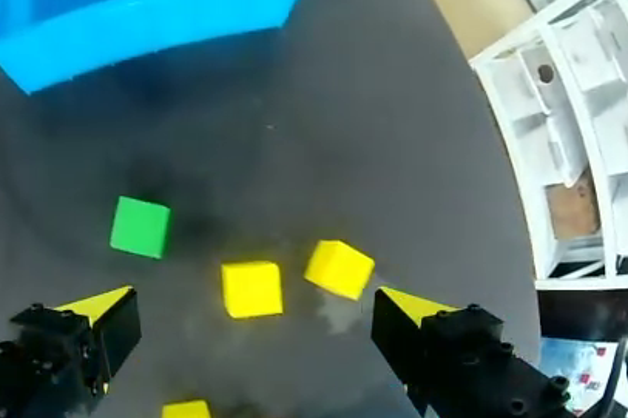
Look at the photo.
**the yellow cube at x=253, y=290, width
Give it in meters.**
The yellow cube at x=253, y=290: about 0.03 m.

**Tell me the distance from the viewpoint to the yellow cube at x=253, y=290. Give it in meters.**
It's about 0.18 m away.

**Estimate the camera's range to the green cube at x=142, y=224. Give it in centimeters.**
That's 17 cm.

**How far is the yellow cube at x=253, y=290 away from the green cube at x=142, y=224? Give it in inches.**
Approximately 3 in.

